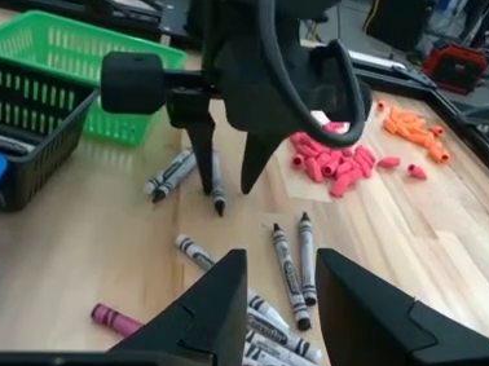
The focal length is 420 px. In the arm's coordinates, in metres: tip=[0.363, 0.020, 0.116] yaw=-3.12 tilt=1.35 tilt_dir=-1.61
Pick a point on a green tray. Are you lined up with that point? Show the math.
Green tray: at (43, 40)
Going straight down, the gripper lands: below the image
Gap right in the image ~ -0.193 m
Gap up in the image ~ 0.338 m
Image right, in the arm's axes = (cos(yaw), sin(yaw)) = (cos(-3.12), sin(-3.12)) = (-1.000, -0.022)
Image up, in the arm's axes = (-sin(yaw), cos(yaw)) = (0.022, -1.000)
Move = gap right * image right + gap up * image up = -0.193 * (-1.000, -0.022) + 0.338 * (0.022, -1.000) = (0.200, -0.334) m
Goal = tip + move = (0.363, 0.020) + (0.200, -0.334) = (0.563, -0.314) m
Distance to move = sqrt(0.200**2 + (-0.334)**2) = 0.389 m
Lined up (within 0.02 m)? 0.389 >= 0.02, so no
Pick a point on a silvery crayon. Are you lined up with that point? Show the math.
Silvery crayon: at (278, 236)
Going straight down, the gripper lands: below the image
Gap right in the image ~ 0.044 m
Gap up in the image ~ 0.155 m
Image right, in the arm's axes = (cos(yaw), sin(yaw)) = (cos(-3.12), sin(-3.12)) = (-1.000, -0.022)
Image up, in the arm's axes = (-sin(yaw), cos(yaw)) = (0.022, -1.000)
Move = gap right * image right + gap up * image up = 0.044 * (-1.000, -0.022) + 0.155 * (0.022, -1.000) = (-0.041, -0.156) m
Goal = tip + move = (0.363, 0.020) + (-0.041, -0.156) = (0.322, -0.136) m
Distance to move = sqrt((-0.041)**2 + (-0.156)**2) = 0.161 m
Lined up (within 0.02 m)? 0.161 >= 0.02, so no
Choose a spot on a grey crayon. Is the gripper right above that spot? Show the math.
Grey crayon: at (304, 226)
Going straight down, the gripper lands: below the image
Gap right in the image ~ 0.066 m
Gap up in the image ~ 0.172 m
Image right, in the arm's axes = (cos(yaw), sin(yaw)) = (cos(-3.12), sin(-3.12)) = (-1.000, -0.022)
Image up, in the arm's axes = (-sin(yaw), cos(yaw)) = (0.022, -1.000)
Move = gap right * image right + gap up * image up = 0.066 * (-1.000, -0.022) + 0.172 * (0.022, -1.000) = (-0.062, -0.173) m
Goal = tip + move = (0.363, 0.020) + (-0.062, -0.173) = (0.301, -0.153) m
Distance to move = sqrt((-0.062)**2 + (-0.173)**2) = 0.184 m
Lined up (within 0.02 m)? 0.184 >= 0.02, so no
